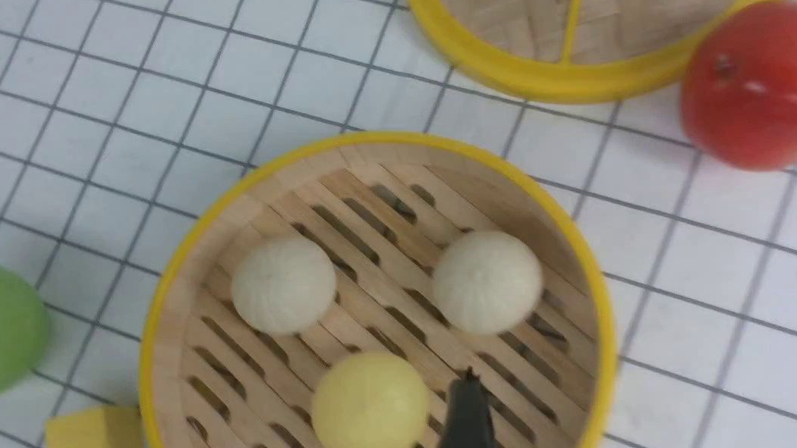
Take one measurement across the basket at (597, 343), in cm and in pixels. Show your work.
True size ≈ 21.6 cm
Opposite edges: (143, 328), (614, 328)
Size in the image = 614 - 143 = 471 px
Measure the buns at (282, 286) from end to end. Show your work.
True size ≈ 5.1 cm
Opposite edges: (247, 322), (321, 248)
Size in the image = √((321 - 247)² + (322 - 248)²) = 105 px
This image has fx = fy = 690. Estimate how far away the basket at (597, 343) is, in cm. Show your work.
Distance from the camera = focal length × true size / size in the image = 690 × 21.6 / 471 = 31.6 cm
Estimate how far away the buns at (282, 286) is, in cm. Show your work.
Distance from the camera = focal length × true size / size in the image = 690 × 5.1 / 105 = 33.5 cm
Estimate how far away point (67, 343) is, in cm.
40.9
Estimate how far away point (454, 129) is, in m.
0.387
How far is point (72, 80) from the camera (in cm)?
44.6
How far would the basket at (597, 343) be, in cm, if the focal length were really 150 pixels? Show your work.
Distance from the camera = focal length × true size / size in the image = 150 × 21.6 / 471 = 6.9 cm
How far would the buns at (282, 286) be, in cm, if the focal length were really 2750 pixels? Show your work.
Distance from the camera = focal length × true size / size in the image = 2750 × 5.1 / 105 = 133.6 cm
